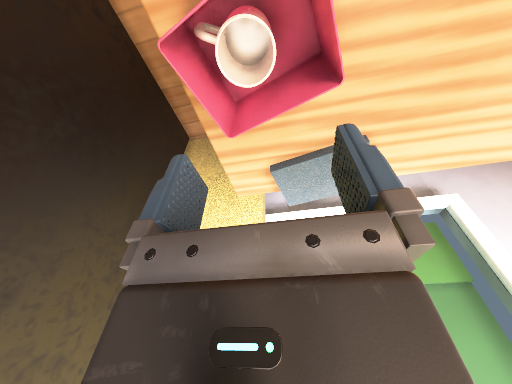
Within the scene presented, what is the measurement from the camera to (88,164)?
2.049 feet

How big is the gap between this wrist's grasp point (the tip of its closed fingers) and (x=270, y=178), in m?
0.494

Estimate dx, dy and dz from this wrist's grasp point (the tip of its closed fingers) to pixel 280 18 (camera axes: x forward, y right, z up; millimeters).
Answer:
(181, 37, 269)

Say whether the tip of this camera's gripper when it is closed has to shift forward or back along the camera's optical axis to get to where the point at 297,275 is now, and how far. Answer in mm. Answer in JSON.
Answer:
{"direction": "back", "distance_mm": 74}

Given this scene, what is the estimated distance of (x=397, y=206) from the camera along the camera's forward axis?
0.221 ft

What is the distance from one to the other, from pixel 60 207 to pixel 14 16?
51.4 centimetres

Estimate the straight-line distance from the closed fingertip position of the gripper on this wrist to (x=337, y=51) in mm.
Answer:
216

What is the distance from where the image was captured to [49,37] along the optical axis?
0.562m

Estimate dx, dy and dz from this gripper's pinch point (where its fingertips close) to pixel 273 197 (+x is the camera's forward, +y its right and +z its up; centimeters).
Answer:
(100.3, 10.3, -5.4)

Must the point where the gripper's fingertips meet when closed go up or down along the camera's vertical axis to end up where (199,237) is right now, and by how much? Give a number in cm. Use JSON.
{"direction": "down", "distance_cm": 3.8}

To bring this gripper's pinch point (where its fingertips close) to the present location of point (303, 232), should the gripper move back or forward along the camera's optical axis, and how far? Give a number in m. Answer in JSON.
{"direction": "back", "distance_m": 0.066}

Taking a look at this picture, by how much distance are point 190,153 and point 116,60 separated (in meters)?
0.557

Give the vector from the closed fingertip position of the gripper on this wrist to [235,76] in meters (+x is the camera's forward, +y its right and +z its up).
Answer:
(0.186, -0.039, 0.175)

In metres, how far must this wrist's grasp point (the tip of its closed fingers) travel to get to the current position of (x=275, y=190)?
0.545

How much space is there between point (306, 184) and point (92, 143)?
74.7 cm

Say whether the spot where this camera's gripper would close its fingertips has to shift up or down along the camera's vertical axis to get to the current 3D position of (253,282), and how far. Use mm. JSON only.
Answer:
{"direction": "down", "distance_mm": 48}

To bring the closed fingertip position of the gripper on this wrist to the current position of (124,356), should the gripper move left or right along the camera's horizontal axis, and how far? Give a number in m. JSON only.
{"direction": "left", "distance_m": 0.041}

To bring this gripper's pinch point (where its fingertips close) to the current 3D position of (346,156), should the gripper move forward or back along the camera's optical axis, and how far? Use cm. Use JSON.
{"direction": "back", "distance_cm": 3.3}

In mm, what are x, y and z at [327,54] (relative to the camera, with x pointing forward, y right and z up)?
(306, 118, 227)

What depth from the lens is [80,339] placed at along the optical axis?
0.538 meters
